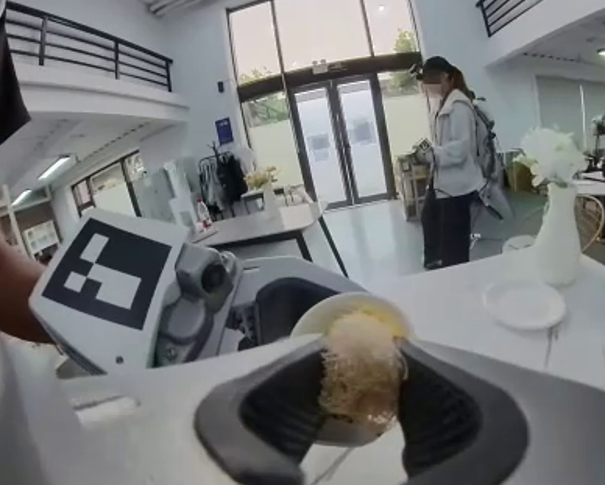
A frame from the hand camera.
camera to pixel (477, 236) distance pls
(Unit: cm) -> 201 cm or so.
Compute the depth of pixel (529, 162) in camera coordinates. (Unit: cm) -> Close to 26 cm.
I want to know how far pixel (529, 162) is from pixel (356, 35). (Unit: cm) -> They're about 456 cm apart.
